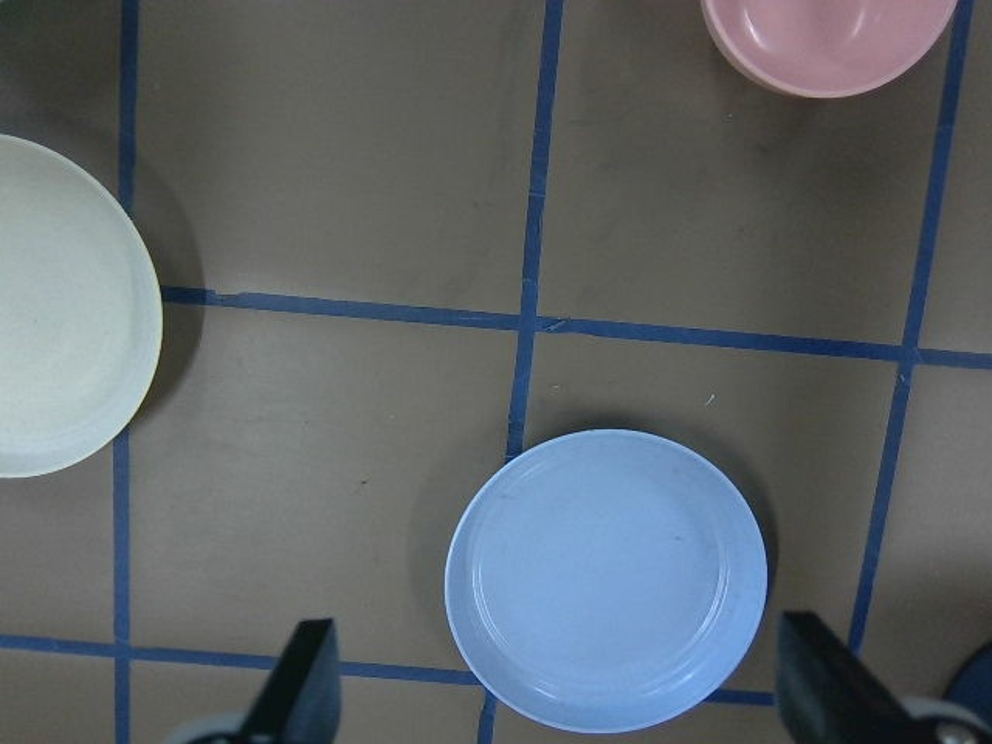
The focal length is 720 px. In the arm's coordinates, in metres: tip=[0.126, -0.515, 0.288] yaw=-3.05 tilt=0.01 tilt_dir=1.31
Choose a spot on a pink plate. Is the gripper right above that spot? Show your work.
Pink plate: at (800, 47)
Going straight down, the gripper lands at: (521, 417)
Gap right in the image: about 0.164 m
Gap up in the image: about 0.218 m
Image right, in the arm's axes = (cos(yaw), sin(yaw)) = (cos(-3.05), sin(-3.05)) = (-0.996, -0.091)
Image up, in the arm's axes = (-sin(yaw), cos(yaw)) = (0.091, -0.996)
Move = gap right * image right + gap up * image up = 0.164 * (-0.996, -0.091) + 0.218 * (0.091, -0.996) = (-0.144, -0.232) m
Target = tip + move = (0.126, -0.515) + (-0.144, -0.232) = (-0.018, -0.747) m
Length of the move = sqrt((-0.144)^2 + (-0.232)^2) = 0.273 m
Lined up (within 0.02 m)? 0.273 >= 0.02, so no
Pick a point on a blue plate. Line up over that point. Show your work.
Blue plate: at (608, 569)
Going straight down, the gripper lands at: (521, 417)
Gap right in the image: about 0.056 m
Gap up in the image: about -0.103 m
Image right, in the arm's axes = (cos(yaw), sin(yaw)) = (cos(-3.05), sin(-3.05)) = (-0.996, -0.091)
Image up, in the arm's axes = (-sin(yaw), cos(yaw)) = (0.091, -0.996)
Move = gap right * image right + gap up * image up = 0.056 * (-0.996, -0.091) + (-0.103) * (0.091, -0.996) = (-0.065, 0.097) m
Target = tip + move = (0.126, -0.515) + (-0.065, 0.097) = (0.061, -0.418) m
Length of the move = sqrt((-0.065)^2 + 0.097^2) = 0.117 m
Lined up to begin with (within 0.02 m)? 0.117 >= 0.02, so no
